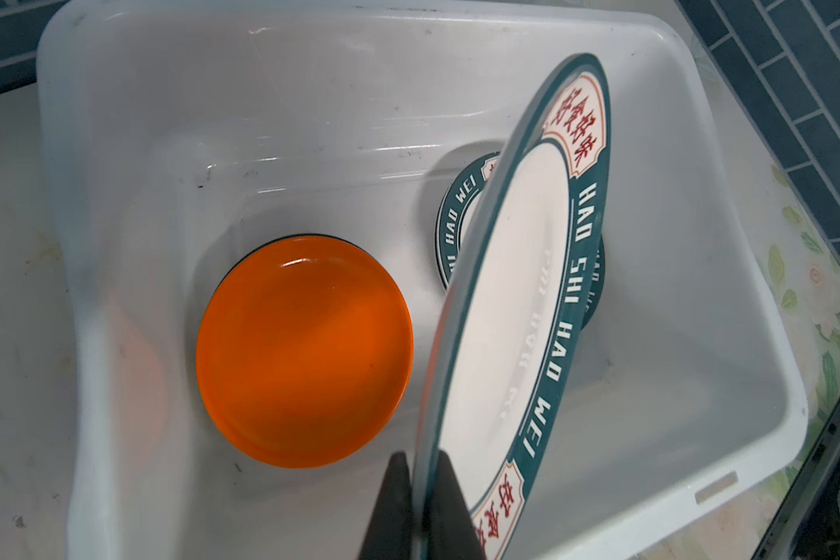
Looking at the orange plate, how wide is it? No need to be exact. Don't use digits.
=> One hundred fifty millimetres.
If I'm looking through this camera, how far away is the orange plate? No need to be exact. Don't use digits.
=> Two hundred ninety-five millimetres.
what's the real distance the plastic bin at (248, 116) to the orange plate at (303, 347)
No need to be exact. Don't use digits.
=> One hundred sixty-three millimetres.
